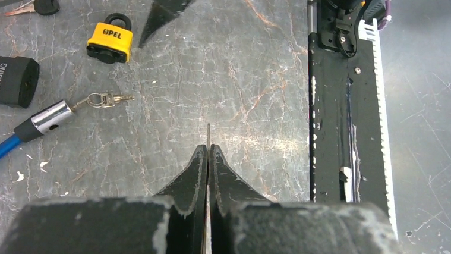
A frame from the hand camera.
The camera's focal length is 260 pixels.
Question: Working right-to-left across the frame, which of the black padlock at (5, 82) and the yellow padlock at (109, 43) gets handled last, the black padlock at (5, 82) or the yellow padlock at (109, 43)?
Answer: The black padlock.

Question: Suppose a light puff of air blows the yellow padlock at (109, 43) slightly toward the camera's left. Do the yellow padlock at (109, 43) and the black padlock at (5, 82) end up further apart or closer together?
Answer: Closer together.

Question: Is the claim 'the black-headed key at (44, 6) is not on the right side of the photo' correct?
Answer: Yes.

